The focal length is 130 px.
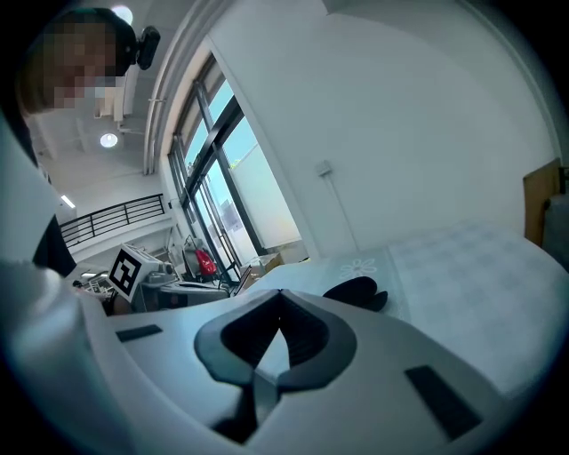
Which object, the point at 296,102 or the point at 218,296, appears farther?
the point at 296,102

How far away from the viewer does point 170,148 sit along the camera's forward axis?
117.30 inches

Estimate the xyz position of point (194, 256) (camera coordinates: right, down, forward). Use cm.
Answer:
(-183.2, 65.6, 243.6)

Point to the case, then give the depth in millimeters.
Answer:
[356, 291], 329 millimeters

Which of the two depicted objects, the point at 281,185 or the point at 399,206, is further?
the point at 281,185

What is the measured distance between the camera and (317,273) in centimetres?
58.9

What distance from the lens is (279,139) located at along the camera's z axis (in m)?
0.91

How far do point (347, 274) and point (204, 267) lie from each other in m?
2.67

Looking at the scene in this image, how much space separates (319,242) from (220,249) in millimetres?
2274

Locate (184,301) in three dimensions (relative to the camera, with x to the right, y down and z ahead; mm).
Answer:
(-141, 110, 151)

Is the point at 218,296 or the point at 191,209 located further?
the point at 191,209

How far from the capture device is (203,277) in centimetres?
238.5

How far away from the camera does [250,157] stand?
1495mm

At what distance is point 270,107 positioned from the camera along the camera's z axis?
85.6 cm

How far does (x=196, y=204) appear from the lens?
2683 millimetres

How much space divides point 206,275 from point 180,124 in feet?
12.22

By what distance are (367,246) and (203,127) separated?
9.915 ft

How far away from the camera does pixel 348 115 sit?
24.19 inches
